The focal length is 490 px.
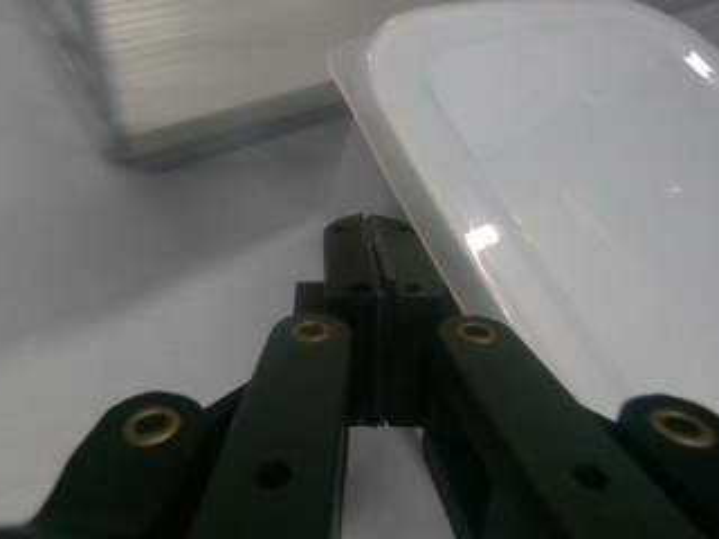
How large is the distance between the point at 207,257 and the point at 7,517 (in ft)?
0.250

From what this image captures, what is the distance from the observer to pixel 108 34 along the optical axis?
0.517 feet

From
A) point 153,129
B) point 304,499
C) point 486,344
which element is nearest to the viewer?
point 304,499

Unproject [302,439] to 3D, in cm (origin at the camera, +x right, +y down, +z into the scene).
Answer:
(-0.7, 2.0, 5.7)

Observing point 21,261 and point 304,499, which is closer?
point 304,499

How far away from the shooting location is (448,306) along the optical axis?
8.9 cm

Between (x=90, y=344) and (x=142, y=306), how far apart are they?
16 mm

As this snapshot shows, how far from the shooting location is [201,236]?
0.469 ft

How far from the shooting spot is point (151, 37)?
162 millimetres

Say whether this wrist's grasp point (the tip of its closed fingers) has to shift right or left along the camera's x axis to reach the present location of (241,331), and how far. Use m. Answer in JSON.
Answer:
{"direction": "left", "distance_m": 0.036}

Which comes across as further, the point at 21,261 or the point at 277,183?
the point at 277,183

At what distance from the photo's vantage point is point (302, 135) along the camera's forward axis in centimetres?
17.4

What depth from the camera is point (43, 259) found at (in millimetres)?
127

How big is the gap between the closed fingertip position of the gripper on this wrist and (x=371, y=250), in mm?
11

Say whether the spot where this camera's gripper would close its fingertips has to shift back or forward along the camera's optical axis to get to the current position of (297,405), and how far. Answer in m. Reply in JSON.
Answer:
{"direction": "back", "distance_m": 0.050}

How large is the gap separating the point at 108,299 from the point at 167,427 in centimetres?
8.0

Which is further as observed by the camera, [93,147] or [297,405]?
[93,147]

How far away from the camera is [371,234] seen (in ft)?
0.372

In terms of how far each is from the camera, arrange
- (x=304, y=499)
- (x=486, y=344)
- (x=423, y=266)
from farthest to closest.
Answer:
(x=423, y=266), (x=486, y=344), (x=304, y=499)

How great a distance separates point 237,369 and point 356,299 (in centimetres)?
5.6

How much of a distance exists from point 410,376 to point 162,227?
92mm

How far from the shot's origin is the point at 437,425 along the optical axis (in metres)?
0.082

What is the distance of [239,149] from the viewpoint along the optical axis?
0.163 metres

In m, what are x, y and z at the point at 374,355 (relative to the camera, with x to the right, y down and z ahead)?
(0.002, 0.015, 0.086)

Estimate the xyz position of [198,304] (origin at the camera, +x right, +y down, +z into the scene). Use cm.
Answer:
(-4.4, 1.0, 13.2)

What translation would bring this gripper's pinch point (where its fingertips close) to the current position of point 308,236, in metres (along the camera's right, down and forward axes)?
(-0.020, -0.012, 0.041)

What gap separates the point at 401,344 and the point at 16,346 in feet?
0.313
